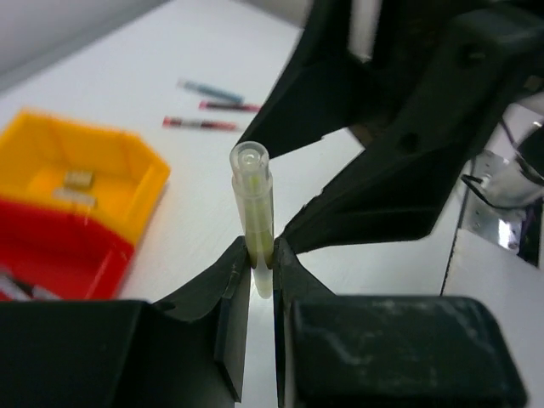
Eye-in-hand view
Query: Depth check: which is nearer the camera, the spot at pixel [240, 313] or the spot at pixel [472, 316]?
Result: the spot at pixel [472, 316]
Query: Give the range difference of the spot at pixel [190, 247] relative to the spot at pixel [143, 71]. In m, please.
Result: -0.156 meters
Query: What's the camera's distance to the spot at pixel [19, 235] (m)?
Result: 0.352 meters
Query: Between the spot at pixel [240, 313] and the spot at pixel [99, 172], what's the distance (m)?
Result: 0.411 meters
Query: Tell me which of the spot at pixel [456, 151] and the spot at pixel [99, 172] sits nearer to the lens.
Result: the spot at pixel [456, 151]
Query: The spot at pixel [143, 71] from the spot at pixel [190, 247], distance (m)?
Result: 0.346 meters
